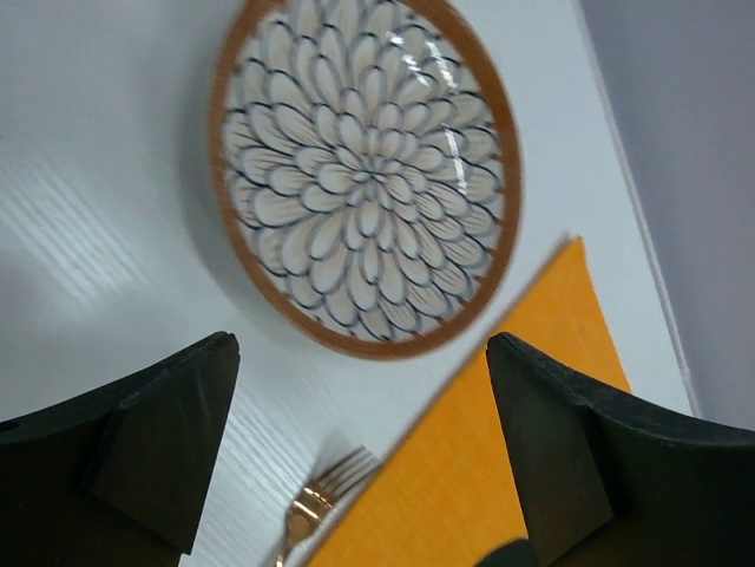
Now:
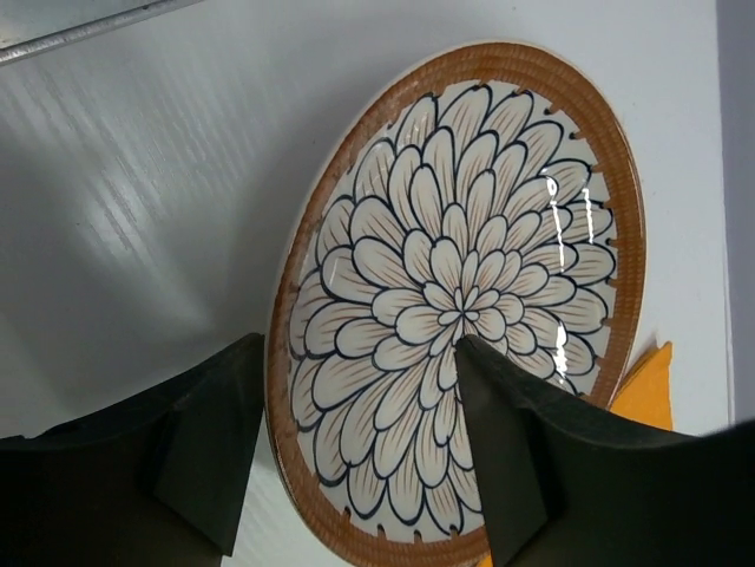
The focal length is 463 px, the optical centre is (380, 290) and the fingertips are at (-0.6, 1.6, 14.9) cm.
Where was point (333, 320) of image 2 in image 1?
[262, 160]
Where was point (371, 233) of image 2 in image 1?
[285, 101]
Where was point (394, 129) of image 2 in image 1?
[286, 16]
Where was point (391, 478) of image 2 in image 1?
[329, 296]
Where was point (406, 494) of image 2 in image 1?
[344, 309]
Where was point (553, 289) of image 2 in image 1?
[451, 169]
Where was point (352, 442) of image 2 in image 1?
[291, 260]
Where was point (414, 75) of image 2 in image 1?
out of view
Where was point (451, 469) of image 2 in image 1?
[383, 301]
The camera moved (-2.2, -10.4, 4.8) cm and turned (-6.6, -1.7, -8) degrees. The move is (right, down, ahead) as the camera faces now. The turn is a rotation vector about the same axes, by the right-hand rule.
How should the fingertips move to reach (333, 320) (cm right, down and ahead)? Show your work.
Match in image 1: (262, 160)
Lens distortion: small
Corrected for the turn = (262, 160) rotated by (6.6, 1.7, 8) degrees = (296, 86)
Parallax in y = 86 - 320 = -234 px
Pixels from centre = 86 - 290 = -204 px
Depth = (focal length × move down - pixels from centre × move ahead) / parallax = (463 × (-10.4) - (-204) × 4.8) / (-234) = (-4815.2 - (-979.2)) / (-234) = -3836 / (-234) = 16.4 cm
Right of the camera = (x - centre x) × depth / focal length = (333 - 380) × 16.4 / 463 = -1.7 cm
Down from the camera = (y - centre y) × depth / focal length = (320 - 290) × 16.4 / 463 = 1.1 cm
Offset = (right, down, depth) - fingertips = (-1.7, 1.1, 16.4) - (-0.6, 1.6, 14.9) = (-1.1, -0.5, 1.5) cm
Between the fingers? maybe
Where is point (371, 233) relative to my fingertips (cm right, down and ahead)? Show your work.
Match in image 1: (285, 101)
Lens distortion: small
Corrected for the turn = (285, 101) rotated by (6.6, 1.7, 8) degrees = (327, 25)
Parallax in y = 25 - 233 = -208 px
Pixels from centre = 25 - 290 = -265 px
Depth = (focal length × move down - pixels from centre × move ahead) / parallax = (463 × (-10.4) - (-265) × 4.8) / (-208) = (-4815.2 - (-1272)) / (-208) = -3543.2 / (-208) = 17.0 cm
Right of the camera = (x - centre x) × depth / focal length = (371 - 380) × 17.0 / 463 = -0.3 cm
Down from the camera = (y - centre y) × depth / focal length = (233 - 290) × 17.0 / 463 = -2.1 cm
Offset = (right, down, depth) - fingertips = (-0.3, -2.1, 17.0) - (-0.6, 1.6, 14.9) = (0.3, -3.7, 2.1) cm
Between the fingers? no
